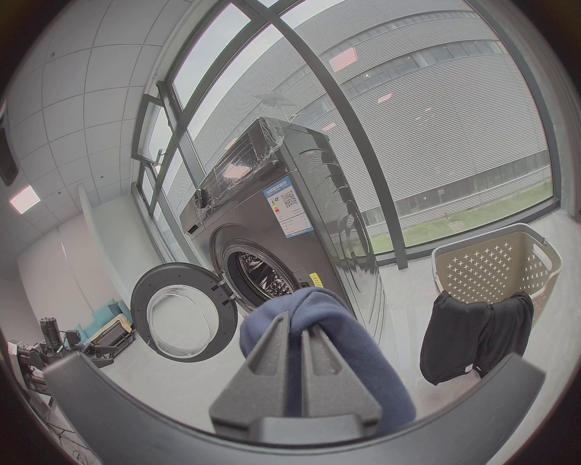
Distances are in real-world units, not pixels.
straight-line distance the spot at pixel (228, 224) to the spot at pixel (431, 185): 1066 millimeters.
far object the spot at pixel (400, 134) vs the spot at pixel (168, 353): The spot at pixel (400, 134).
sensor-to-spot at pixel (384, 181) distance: 716 millimeters.
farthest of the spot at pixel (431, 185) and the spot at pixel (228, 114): The spot at pixel (228, 114).
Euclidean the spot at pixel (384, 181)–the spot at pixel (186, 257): 3130 millimeters.
